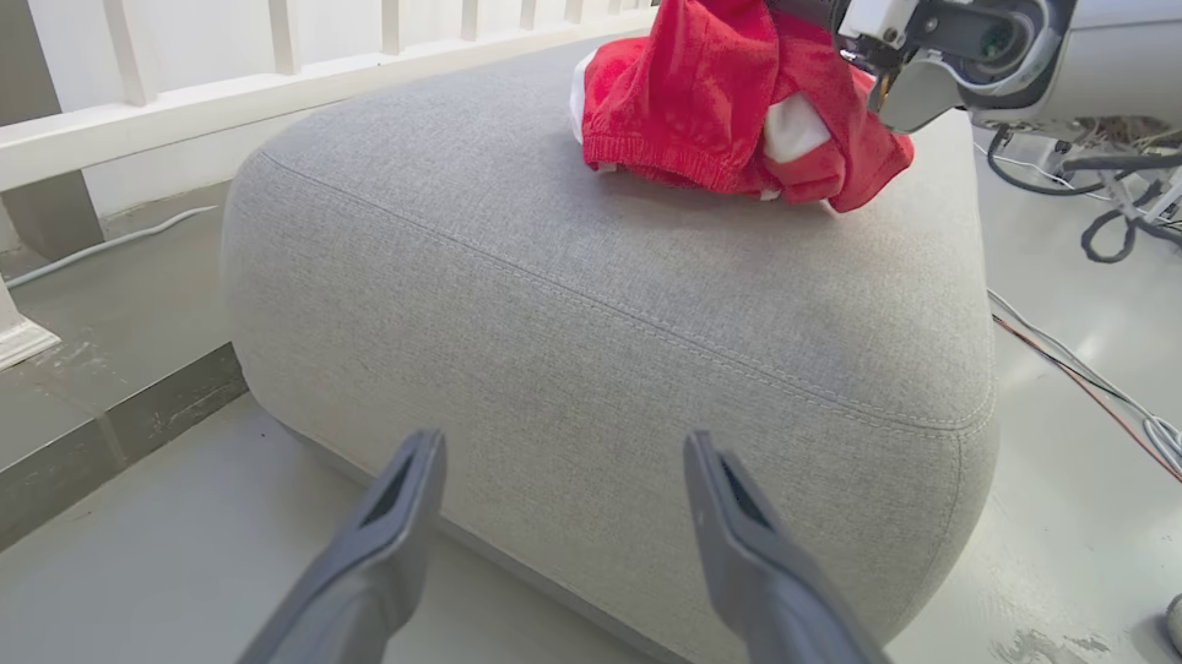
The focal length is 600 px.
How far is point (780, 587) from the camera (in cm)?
7.4
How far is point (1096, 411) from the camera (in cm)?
96.9
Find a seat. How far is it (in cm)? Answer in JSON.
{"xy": [618, 364], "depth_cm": 32.0}
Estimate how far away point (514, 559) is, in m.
0.454
